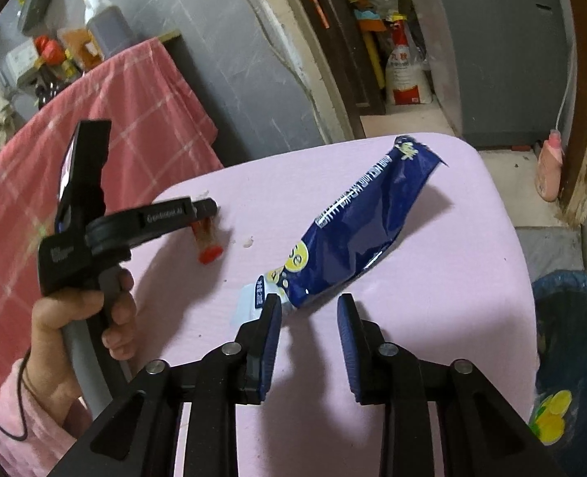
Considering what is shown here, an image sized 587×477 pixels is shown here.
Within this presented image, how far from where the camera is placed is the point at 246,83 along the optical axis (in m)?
0.463

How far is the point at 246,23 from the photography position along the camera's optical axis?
34.7 cm

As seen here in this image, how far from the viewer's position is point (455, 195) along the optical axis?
136mm

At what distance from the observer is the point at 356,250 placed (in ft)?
0.411

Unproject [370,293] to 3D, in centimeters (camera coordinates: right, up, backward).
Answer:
(4.0, -2.9, -12.5)

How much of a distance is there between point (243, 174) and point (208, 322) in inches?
6.76

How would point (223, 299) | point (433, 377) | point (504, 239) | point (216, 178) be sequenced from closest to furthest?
point (433, 377), point (504, 239), point (223, 299), point (216, 178)

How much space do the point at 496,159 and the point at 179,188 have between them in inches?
38.87

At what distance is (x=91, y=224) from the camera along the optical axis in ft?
0.345

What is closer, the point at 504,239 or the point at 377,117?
the point at 504,239

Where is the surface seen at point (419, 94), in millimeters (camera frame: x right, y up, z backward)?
(642, 749, -1037)

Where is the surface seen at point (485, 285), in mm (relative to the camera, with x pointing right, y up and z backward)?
(93, -23, -96)

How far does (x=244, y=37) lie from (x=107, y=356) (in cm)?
53.4

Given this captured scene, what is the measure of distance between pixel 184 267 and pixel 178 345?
0.076 meters

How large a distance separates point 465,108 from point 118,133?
0.948 m

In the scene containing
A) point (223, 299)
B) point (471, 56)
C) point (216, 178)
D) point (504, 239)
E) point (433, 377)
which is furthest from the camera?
point (471, 56)

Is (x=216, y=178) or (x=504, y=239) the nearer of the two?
(x=504, y=239)

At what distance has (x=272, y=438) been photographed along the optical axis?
0.309 ft

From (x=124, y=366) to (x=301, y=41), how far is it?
534mm

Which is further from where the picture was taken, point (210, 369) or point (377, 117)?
point (377, 117)

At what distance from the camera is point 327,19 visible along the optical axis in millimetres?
821

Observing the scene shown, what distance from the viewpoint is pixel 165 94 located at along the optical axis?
377 millimetres

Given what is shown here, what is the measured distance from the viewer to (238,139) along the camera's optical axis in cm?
59.6
